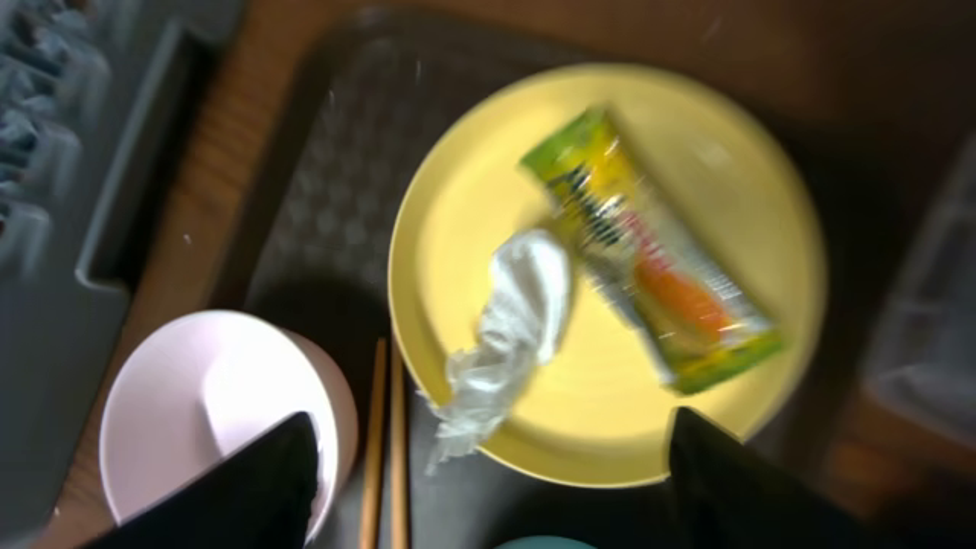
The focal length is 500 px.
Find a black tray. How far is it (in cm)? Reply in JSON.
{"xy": [404, 67], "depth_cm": 26.5}
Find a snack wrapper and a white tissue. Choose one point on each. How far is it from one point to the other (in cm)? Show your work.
Snack wrapper: pixel (668, 288), depth ~ 22.2 cm
White tissue: pixel (523, 314), depth ~ 21.9 cm
Gap in the image plane ~ 6.6 cm
Depth gap = 22.2 - 21.9 = 0.3 cm
Straight-line distance = sqrt(gap in the image plane**2 + depth gap**2) = sqrt(6.6**2 + 0.3**2) = 6.6 cm
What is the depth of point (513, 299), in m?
0.217
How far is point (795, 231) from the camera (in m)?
0.208
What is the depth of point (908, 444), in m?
0.208
